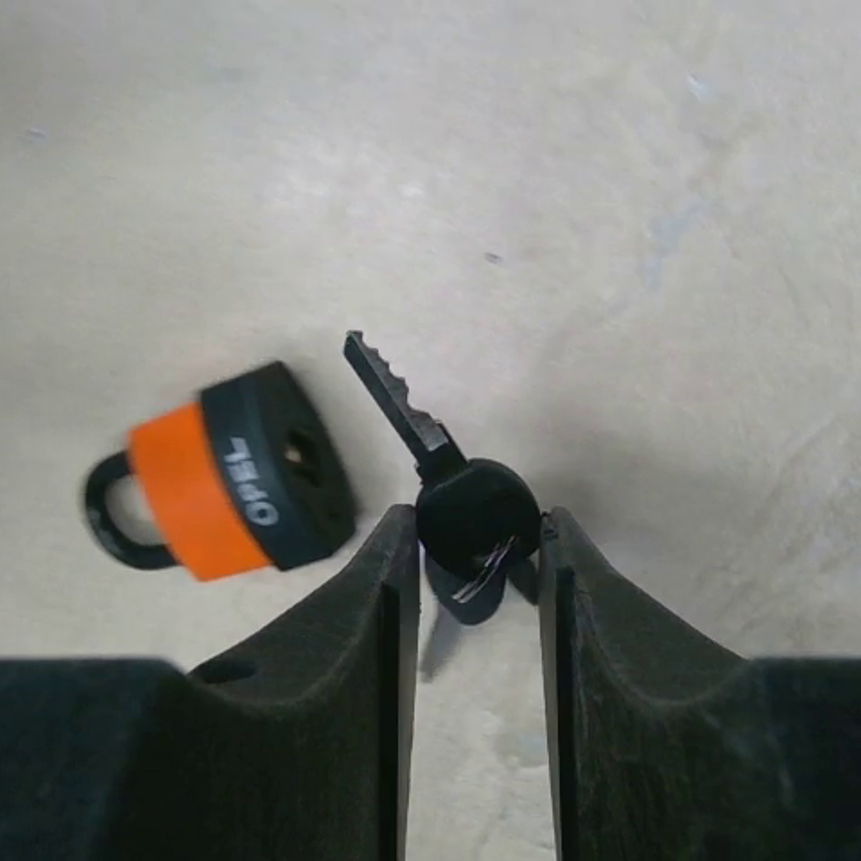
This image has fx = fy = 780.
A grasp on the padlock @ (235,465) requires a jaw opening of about 4.1 cm.
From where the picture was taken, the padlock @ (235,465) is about 16.9 cm away.
